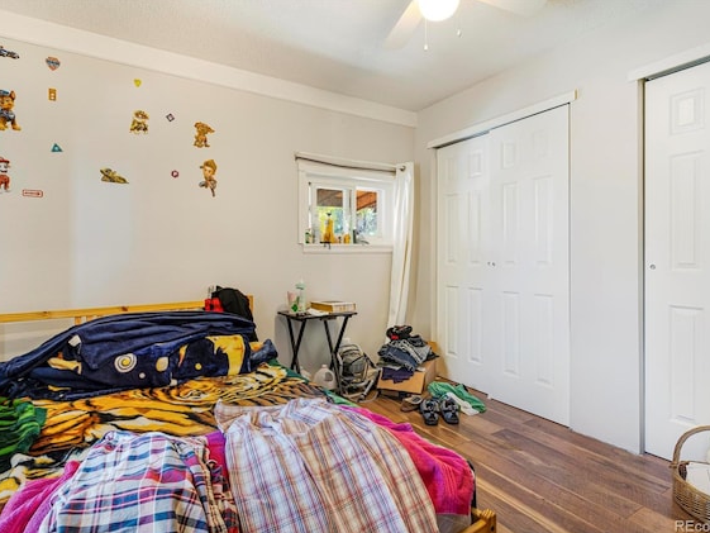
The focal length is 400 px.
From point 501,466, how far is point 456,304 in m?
1.51

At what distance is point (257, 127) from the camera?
300cm

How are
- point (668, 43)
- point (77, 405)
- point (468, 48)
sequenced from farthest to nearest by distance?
point (468, 48)
point (668, 43)
point (77, 405)

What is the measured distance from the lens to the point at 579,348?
255 centimetres

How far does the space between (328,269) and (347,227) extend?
463 millimetres

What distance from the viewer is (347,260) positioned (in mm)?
3449

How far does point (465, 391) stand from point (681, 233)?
5.75ft

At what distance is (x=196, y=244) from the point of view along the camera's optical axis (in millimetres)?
2749

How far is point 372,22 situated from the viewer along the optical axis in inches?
89.8

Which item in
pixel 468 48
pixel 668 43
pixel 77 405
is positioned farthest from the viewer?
pixel 468 48

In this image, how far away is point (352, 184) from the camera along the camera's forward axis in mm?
3570

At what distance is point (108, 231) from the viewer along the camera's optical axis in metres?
2.46

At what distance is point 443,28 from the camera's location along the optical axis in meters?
2.36

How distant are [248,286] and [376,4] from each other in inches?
77.3

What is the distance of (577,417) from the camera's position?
2539 millimetres

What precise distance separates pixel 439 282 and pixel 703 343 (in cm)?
187

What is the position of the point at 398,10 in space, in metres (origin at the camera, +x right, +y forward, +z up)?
(0.23, 2.17, 1.39)

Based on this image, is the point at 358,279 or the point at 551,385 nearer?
the point at 551,385

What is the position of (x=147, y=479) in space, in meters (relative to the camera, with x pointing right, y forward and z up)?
(-0.40, 0.76, -0.41)

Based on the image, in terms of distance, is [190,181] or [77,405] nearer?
[77,405]

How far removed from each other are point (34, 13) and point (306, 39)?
1490mm

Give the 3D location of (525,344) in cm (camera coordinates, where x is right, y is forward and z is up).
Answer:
(123, 288, -56)

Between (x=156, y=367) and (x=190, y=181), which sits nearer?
(x=156, y=367)
